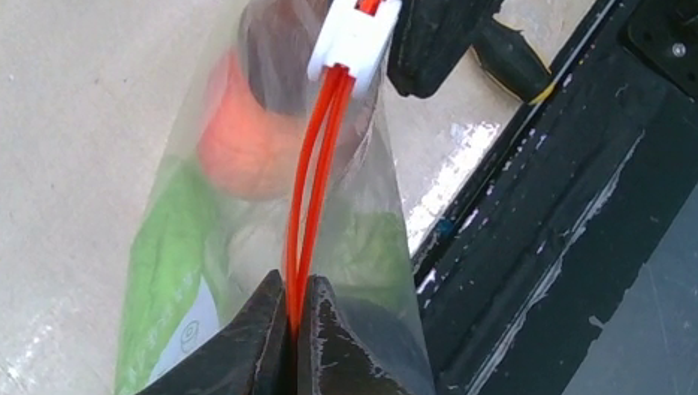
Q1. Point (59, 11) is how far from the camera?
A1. Roughly 0.348 meters

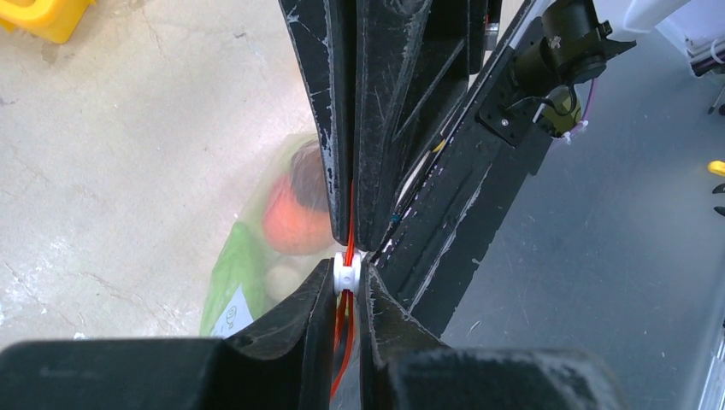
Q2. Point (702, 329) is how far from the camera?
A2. Roughly 0.538 meters

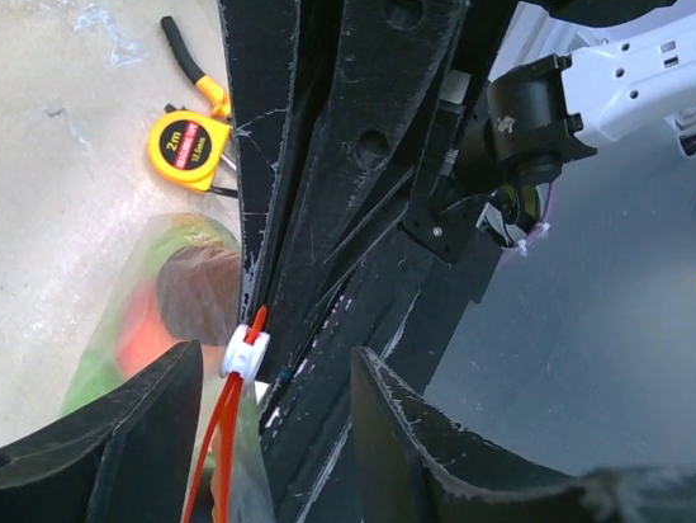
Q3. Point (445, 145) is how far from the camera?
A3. Roughly 0.166 meters

